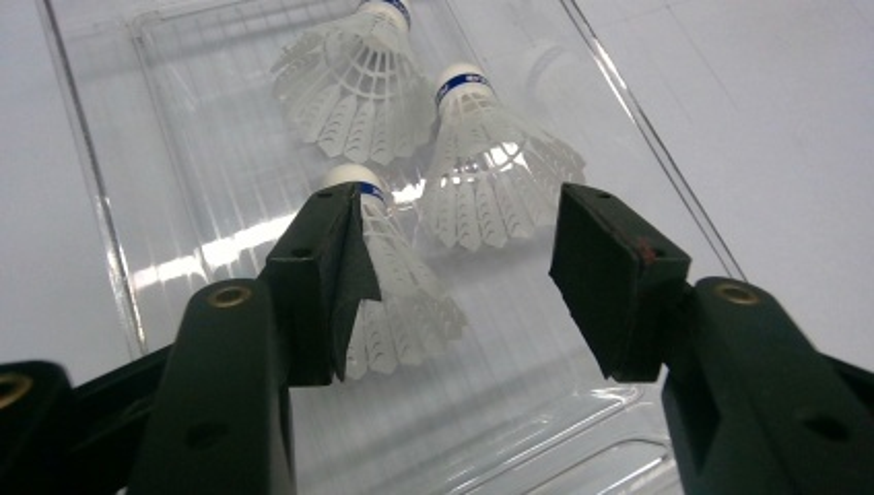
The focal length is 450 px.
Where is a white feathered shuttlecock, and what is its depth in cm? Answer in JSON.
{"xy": [351, 87], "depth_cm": 20.6}
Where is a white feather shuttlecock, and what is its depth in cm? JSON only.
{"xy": [405, 326], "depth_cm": 18.4}
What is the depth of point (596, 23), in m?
0.249
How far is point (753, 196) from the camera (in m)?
0.228
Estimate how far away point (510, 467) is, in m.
0.176
